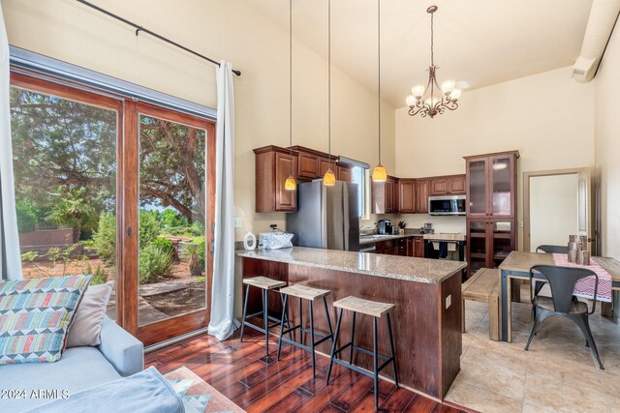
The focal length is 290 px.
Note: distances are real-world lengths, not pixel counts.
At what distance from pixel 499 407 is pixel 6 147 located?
3773 millimetres

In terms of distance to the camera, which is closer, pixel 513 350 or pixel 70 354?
pixel 70 354

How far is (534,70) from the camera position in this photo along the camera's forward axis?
5.31 metres

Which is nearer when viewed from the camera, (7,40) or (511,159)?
(7,40)

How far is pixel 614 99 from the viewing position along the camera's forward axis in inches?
140

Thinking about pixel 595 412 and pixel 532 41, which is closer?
pixel 595 412

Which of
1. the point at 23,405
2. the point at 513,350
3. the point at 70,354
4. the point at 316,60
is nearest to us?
the point at 23,405

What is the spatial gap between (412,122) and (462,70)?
1744 mm

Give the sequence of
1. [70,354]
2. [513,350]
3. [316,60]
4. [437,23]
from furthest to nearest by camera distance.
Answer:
1. [316,60]
2. [437,23]
3. [513,350]
4. [70,354]

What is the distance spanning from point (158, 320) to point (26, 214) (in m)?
1.45

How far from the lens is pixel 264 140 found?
3934mm

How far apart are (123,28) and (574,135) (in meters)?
6.80

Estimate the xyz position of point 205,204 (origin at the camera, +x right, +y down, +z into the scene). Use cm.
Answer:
(-119, -2, 335)

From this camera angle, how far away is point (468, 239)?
5.69 metres

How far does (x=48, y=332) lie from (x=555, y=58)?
719 cm

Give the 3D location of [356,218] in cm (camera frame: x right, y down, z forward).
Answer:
(68, 17, 432)

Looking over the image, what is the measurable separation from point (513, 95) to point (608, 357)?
4844mm

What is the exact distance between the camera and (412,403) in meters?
2.04

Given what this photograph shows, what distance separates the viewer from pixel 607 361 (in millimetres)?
2568

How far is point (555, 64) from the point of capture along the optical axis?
16.7 feet

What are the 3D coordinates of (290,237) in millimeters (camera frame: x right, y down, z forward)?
(-254, 397, 3750)

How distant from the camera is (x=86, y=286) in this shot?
1884mm

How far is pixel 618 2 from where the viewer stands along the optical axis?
312 centimetres
